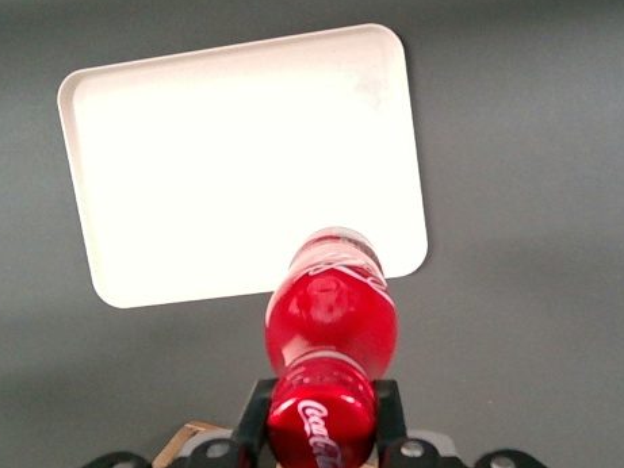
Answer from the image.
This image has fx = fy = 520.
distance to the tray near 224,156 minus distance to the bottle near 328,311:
39.6 cm
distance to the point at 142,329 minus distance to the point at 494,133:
8.0 cm
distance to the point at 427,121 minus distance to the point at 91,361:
-8.7 cm
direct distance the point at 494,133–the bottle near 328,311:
42.2 cm
